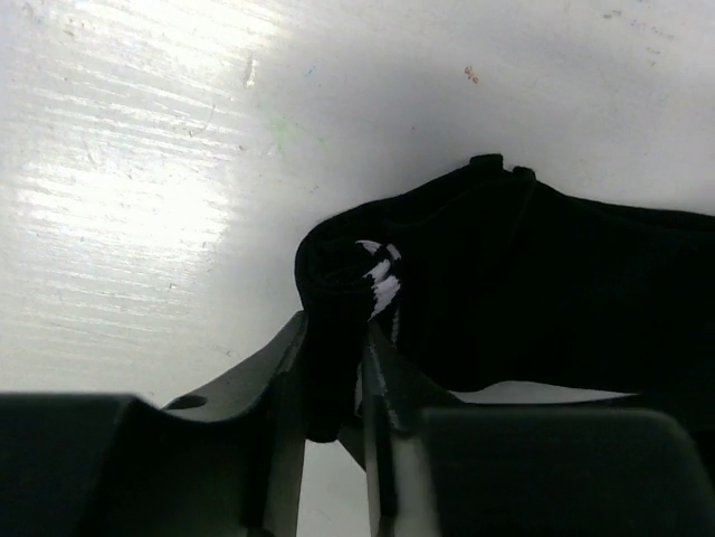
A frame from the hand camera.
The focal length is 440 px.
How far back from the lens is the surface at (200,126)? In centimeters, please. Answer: 13.7 cm
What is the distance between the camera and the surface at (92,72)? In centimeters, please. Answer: 12.8 cm
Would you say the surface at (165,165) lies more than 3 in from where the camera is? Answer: Yes
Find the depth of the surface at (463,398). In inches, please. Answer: 7.5 in
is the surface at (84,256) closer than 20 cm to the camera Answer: Yes
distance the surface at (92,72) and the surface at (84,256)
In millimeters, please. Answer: 60 mm
